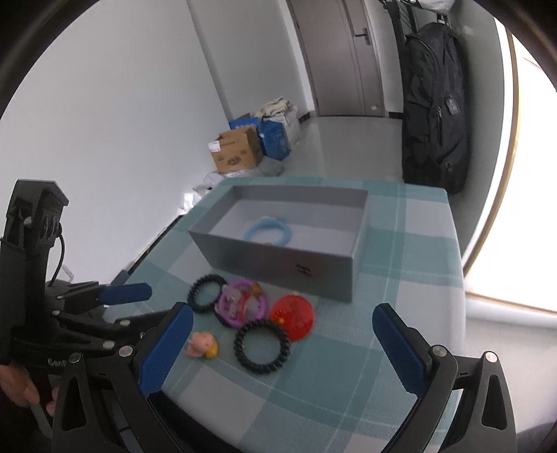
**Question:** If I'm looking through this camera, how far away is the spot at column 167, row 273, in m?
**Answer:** 0.277 m.

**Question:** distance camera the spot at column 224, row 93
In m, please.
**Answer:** 1.210 m.

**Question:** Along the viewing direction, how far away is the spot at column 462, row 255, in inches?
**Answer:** 13.7 in.

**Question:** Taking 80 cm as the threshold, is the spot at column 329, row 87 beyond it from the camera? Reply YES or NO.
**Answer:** YES.

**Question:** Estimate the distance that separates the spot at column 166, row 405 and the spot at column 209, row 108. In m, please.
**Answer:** 1.454 m.

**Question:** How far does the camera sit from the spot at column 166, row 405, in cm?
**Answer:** 13.7 cm.

